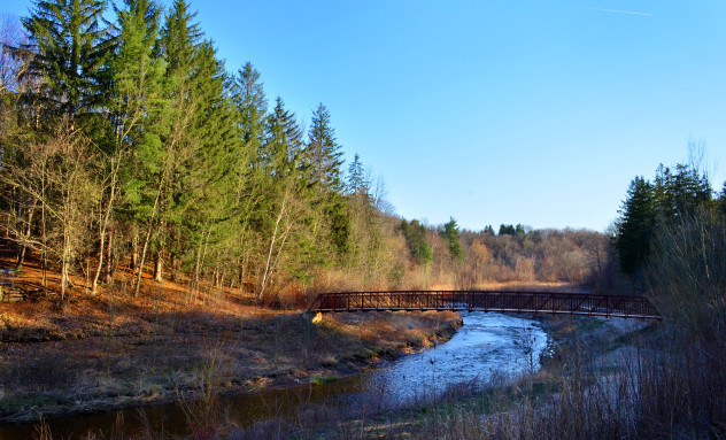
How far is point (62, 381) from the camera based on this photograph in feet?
49.2

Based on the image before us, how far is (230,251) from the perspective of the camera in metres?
26.5

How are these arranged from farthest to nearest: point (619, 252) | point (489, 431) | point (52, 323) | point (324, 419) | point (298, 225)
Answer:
point (619, 252), point (298, 225), point (52, 323), point (324, 419), point (489, 431)

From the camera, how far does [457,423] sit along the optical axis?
4.94m

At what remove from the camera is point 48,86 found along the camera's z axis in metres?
21.5

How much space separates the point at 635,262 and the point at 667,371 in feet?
130

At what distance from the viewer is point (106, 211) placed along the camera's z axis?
21.0 m

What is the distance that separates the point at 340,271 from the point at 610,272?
32.9 metres

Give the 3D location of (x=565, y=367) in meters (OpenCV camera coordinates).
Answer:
(2.86, 2.08, 5.96)

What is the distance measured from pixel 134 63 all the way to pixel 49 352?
1334 cm

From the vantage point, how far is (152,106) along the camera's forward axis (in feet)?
70.1

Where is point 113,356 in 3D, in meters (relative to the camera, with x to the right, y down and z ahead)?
(-10.09, 5.52, 17.06)

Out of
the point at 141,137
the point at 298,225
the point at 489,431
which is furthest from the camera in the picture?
the point at 298,225

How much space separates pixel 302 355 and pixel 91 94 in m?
17.5

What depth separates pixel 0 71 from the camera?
21.9 metres

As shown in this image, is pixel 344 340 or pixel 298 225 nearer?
pixel 344 340

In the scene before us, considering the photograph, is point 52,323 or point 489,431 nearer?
point 489,431

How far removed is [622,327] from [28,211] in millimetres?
36039

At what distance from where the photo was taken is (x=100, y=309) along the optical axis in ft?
66.3

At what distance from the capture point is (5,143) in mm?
19609

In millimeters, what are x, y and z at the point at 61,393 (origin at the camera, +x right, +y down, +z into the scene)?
(-10319, 5936, 14453)

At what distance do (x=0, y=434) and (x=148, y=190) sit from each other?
1261 centimetres

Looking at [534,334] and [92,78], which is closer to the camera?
[92,78]
